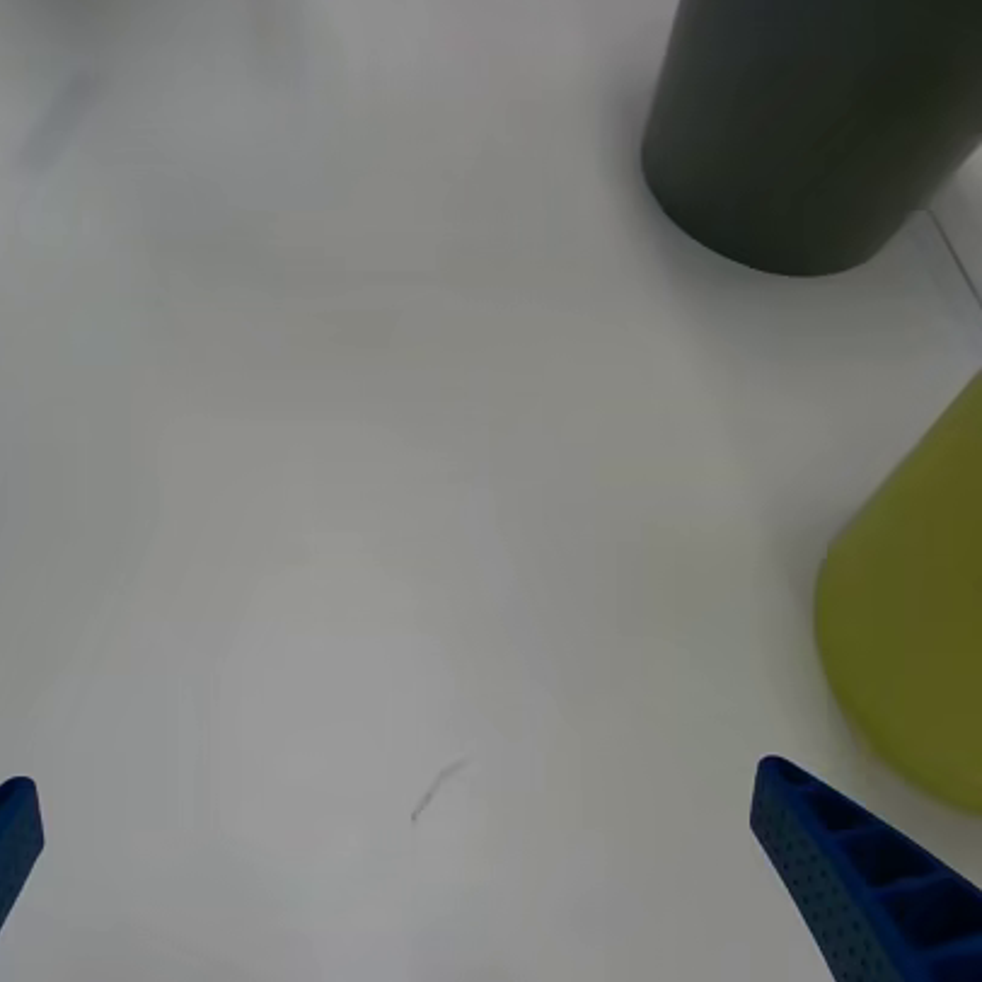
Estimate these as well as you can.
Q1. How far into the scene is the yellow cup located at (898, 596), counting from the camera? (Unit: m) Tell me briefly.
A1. 0.365 metres.

